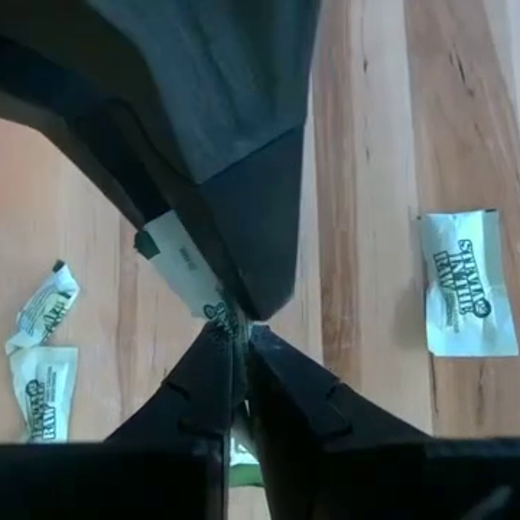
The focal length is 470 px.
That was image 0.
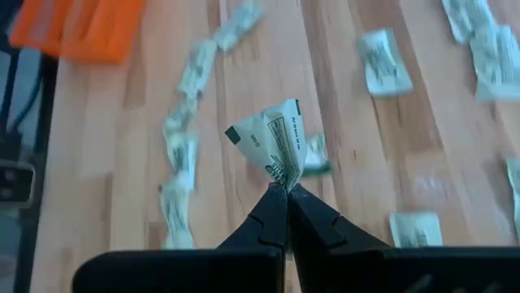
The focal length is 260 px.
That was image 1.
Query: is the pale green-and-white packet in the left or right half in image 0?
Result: Right.
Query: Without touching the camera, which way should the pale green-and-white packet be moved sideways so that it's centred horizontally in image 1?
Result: Left.
